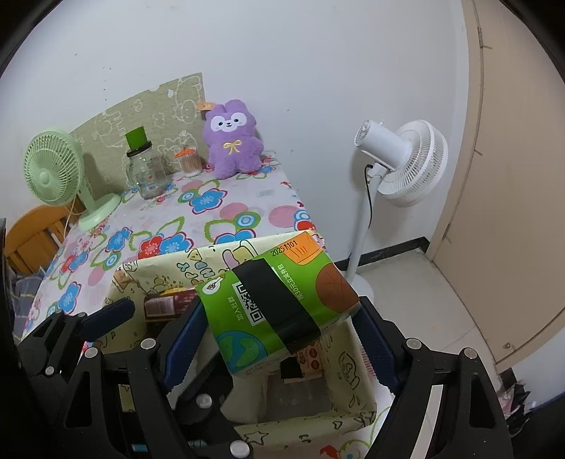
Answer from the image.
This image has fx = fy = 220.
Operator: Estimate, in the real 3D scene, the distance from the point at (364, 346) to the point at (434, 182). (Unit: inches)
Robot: 21.3 in
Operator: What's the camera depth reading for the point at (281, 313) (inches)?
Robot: 3.9 in
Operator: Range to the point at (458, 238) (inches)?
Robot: 33.8 in
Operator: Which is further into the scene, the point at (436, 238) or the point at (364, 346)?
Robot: the point at (436, 238)
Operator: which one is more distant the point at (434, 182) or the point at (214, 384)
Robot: the point at (434, 182)
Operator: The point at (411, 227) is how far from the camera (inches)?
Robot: 41.1 in
